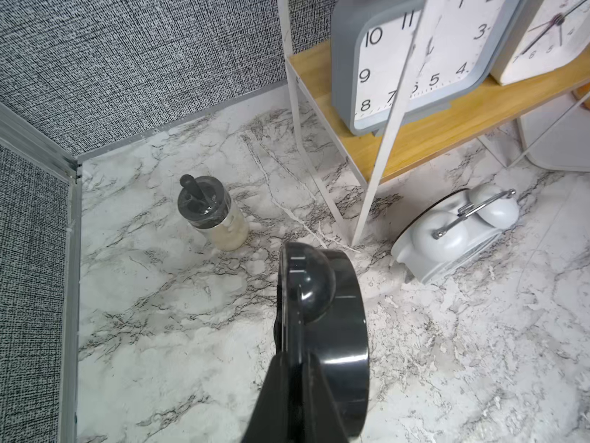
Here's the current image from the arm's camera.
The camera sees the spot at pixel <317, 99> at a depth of 279 mm.
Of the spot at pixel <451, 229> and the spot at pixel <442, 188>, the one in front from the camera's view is the spot at pixel <451, 229>.
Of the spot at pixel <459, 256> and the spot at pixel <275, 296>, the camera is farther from the spot at pixel <275, 296>.
